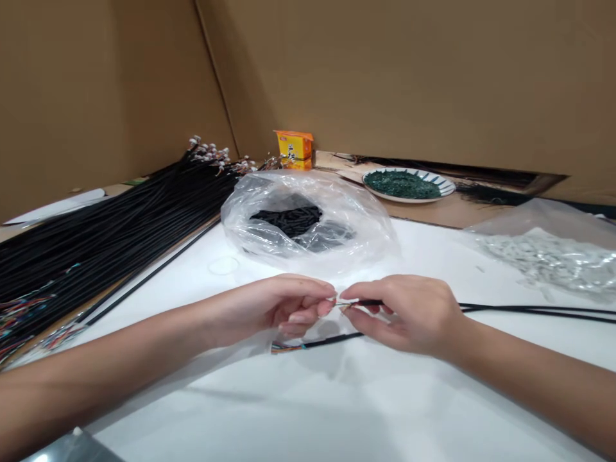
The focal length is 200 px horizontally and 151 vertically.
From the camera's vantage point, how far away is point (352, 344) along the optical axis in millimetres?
187

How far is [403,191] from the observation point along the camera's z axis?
408 mm

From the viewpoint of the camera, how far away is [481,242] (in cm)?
30.0

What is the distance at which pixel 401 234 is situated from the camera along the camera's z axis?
32.2cm

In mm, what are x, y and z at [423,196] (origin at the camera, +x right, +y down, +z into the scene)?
(228, -90, 395)

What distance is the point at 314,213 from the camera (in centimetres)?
34.9

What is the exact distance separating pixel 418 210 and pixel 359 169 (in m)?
0.231

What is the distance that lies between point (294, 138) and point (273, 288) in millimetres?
438

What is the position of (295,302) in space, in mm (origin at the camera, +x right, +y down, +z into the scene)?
(-11, 88, 186)

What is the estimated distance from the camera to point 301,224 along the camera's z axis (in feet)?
1.097

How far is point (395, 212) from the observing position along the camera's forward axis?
0.369 metres

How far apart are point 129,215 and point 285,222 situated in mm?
232

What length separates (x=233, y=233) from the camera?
0.255 meters

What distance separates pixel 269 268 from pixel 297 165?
355 mm

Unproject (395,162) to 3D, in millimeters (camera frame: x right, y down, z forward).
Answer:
(234, -245, 545)

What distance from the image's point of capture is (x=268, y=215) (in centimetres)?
34.5

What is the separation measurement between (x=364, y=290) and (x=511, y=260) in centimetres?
26.5
